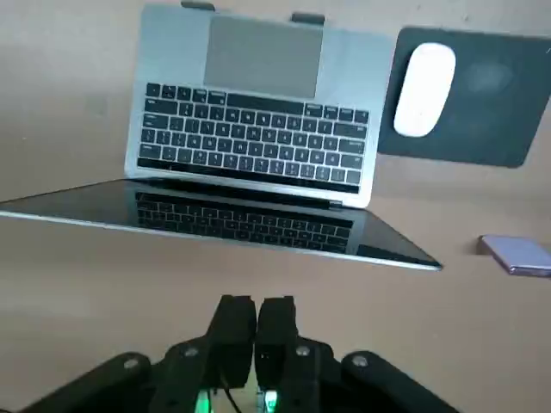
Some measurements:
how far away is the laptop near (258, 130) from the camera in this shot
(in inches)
15.9 in.
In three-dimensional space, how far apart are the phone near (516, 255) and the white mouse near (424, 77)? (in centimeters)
27.9 cm.
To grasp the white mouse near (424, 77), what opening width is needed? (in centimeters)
5.8 cm.
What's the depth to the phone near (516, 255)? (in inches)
18.2 in.
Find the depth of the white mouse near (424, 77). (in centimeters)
41.2 cm.
